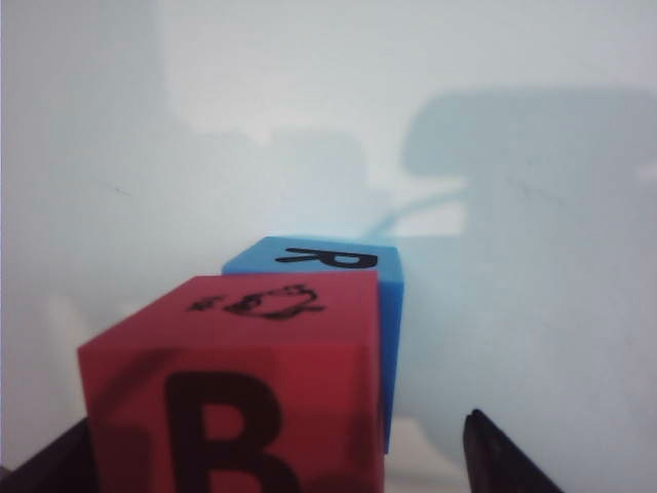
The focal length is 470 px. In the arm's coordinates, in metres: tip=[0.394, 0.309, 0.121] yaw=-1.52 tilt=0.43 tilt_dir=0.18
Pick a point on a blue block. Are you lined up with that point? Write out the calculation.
Blue block: at (274, 254)
Going straight down, the gripper lands at: (290, 426)
Offset right in the image: about -0.016 m
Offset up in the image: about 0.027 m
Image right, in the arm's axes = (cos(yaw), sin(yaw)) = (cos(-1.52), sin(-1.52)) = (0.051, -0.999)
Image up, in the arm's axes = (-sin(yaw), cos(yaw)) = (0.999, 0.051)
Move = offset right * image right + offset up * image up = -0.016 * (0.051, -0.999) + 0.027 * (0.999, 0.051) = (0.026, 0.017) m
New position = tip + move = (0.394, 0.309) + (0.026, 0.017) = (0.420, 0.326) m
Distance to move = sqrt(0.026^2 + 0.017^2) = 0.031 m
Lined up (within 0.02 m)? 0.031 >= 0.02, so no
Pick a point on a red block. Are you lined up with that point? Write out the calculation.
Red block: at (238, 385)
Going straight down, the gripper lands at: (290, 426)
Offset right in the image: about -0.006 m
Offset up in the image: about 0.015 m
Image right, in the arm's axes = (cos(yaw), sin(yaw)) = (cos(-1.52), sin(-1.52)) = (0.051, -0.999)
Image up, in the arm's axes = (-sin(yaw), cos(yaw)) = (0.999, 0.051)
Move = offset right * image right + offset up * image up = -0.006 * (0.051, -0.999) + 0.015 * (0.999, 0.051) = (0.015, 0.007) m
New position = tip + move = (0.394, 0.309) + (0.015, 0.007) = (0.409, 0.316) m
Distance to move = sqrt(0.015^2 + 0.007^2) = 0.017 m
Lined up (within 0.02 m)? 0.017 < 0.02, so yes
